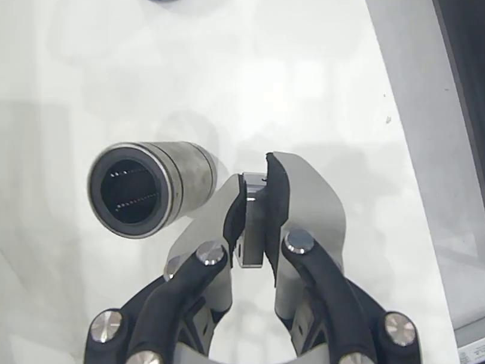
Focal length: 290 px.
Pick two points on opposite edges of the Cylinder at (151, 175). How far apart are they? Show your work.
Real span: about 4.8 cm
Edge pixels: (151, 143), (152, 234)
Apparent span = sqrt((152 - 151)^2 + (234 - 143)^2) = 91 px
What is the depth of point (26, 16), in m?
0.22
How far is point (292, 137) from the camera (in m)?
0.20
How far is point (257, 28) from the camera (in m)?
0.19
